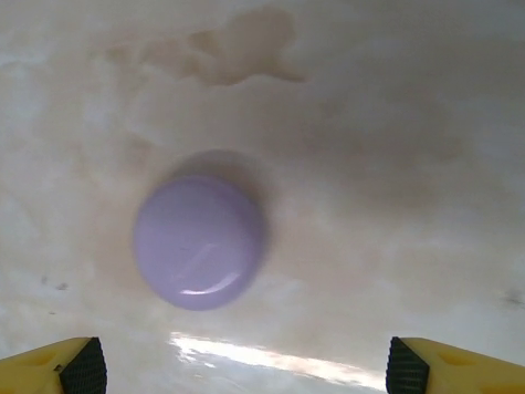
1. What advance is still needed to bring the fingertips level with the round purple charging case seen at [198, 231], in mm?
Approximately 60mm.
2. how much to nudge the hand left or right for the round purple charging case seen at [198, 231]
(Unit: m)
Left: 0.016m.
